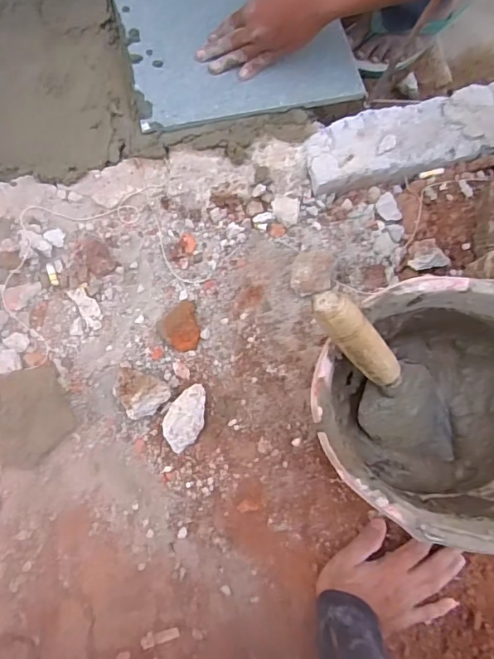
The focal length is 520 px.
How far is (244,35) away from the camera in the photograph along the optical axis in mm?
661

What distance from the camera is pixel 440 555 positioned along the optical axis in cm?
59.6

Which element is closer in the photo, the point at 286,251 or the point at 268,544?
the point at 268,544

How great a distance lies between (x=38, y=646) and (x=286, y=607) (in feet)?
0.895

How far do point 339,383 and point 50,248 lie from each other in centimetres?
37.9

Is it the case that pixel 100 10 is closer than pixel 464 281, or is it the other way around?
pixel 464 281

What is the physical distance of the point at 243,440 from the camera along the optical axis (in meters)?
0.620

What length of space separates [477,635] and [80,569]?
0.439 m

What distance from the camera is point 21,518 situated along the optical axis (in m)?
0.570

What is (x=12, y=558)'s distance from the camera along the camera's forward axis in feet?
1.828

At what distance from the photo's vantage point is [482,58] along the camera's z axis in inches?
42.23

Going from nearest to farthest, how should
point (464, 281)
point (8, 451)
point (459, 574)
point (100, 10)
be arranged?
point (464, 281)
point (8, 451)
point (459, 574)
point (100, 10)

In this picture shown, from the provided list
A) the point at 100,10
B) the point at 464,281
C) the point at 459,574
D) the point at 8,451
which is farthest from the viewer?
the point at 100,10

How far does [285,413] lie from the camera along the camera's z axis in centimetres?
62.7

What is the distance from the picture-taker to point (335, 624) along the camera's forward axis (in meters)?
0.532

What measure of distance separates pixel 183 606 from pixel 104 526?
0.401 ft

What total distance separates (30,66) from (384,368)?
595 mm

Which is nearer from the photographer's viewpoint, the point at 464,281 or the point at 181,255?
the point at 464,281

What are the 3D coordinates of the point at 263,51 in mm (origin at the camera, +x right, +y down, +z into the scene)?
(14, -351, 675)

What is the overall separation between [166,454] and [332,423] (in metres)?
0.223

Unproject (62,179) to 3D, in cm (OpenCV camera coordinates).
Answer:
(-23.5, -18.8, 62.8)

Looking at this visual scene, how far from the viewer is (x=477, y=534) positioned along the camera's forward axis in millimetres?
463

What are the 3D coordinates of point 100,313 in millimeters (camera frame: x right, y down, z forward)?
(-185, -19, 625)
